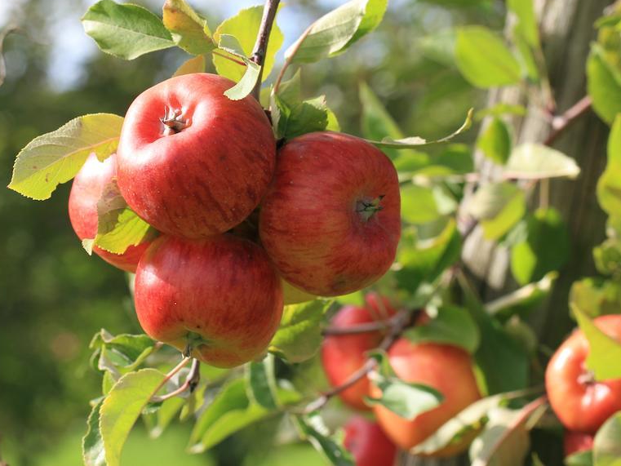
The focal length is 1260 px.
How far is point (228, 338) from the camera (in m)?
0.536
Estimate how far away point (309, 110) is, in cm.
55.8
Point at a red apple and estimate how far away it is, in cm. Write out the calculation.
Pixel: (193, 155)
Edges: (182, 235), (207, 73)
Size in the image = √((207 − 182)² + (235 − 73)²) = 164 px
Physical size ≈ 6.8 cm
Distance from the camera = focal length × physical size ÷ size in the image = 1260 × 6.8 ÷ 164 = 52.2 cm
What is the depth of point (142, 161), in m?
0.517
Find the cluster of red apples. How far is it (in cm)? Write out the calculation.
Pixel: (237, 216)
Edges: (73, 184), (394, 249)
Size in the image = √((394 − 73)² + (249 − 184)²) = 328 px
Physical size ≈ 13.9 cm
Distance from the camera = focal length × physical size ÷ size in the image = 1260 × 13.9 ÷ 328 = 53.4 cm
